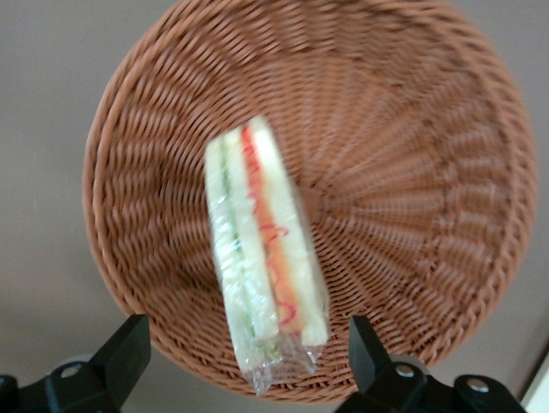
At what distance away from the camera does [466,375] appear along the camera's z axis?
10.0 centimetres

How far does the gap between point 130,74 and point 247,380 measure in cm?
18.2

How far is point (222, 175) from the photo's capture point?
0.199m

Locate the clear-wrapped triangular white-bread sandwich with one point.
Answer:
[263, 264]

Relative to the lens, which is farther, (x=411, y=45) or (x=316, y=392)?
(x=316, y=392)

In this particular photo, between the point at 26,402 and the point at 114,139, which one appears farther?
the point at 114,139

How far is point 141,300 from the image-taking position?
0.247m

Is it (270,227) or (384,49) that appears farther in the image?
(384,49)

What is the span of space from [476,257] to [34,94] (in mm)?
350

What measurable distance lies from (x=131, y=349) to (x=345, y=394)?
190 millimetres

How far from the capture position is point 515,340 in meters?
0.300

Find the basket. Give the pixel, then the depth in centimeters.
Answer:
(415, 172), 25.4 centimeters

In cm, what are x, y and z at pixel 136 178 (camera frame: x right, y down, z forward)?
(-9.9, -2.0, 24.3)

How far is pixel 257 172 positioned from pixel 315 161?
0.246 ft

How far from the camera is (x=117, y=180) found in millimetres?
232

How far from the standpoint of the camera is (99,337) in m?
0.312

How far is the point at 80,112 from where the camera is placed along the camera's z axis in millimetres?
265

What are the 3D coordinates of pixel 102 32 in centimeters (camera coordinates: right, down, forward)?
(-12.6, -12.7, 25.1)

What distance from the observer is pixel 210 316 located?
27.7cm
